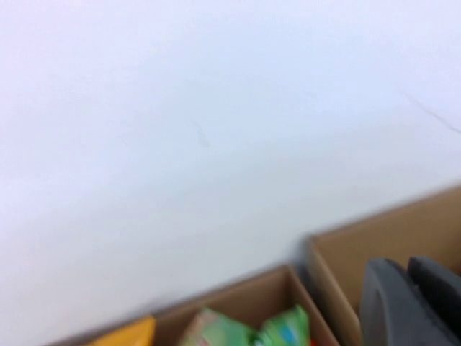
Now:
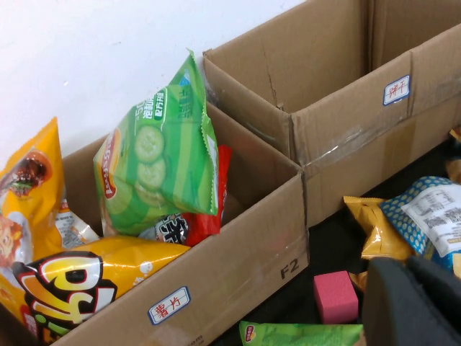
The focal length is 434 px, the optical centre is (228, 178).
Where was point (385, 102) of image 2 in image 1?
out of view
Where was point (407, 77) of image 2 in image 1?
out of view
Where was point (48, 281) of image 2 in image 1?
out of view
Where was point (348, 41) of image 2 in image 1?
out of view
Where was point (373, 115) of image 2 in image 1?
out of view
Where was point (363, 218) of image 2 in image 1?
out of view
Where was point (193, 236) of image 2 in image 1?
out of view
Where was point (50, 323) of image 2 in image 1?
out of view
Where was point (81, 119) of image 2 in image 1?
[175, 279]
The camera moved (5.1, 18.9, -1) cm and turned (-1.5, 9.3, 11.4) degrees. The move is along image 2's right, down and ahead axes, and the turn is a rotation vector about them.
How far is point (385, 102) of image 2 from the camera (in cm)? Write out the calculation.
Match in image 1: out of view, so can't triangulate
Depth by eye: about 46.2 cm
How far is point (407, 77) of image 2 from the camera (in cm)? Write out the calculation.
Match in image 1: out of view, so can't triangulate
Depth by eye: about 45.9 cm
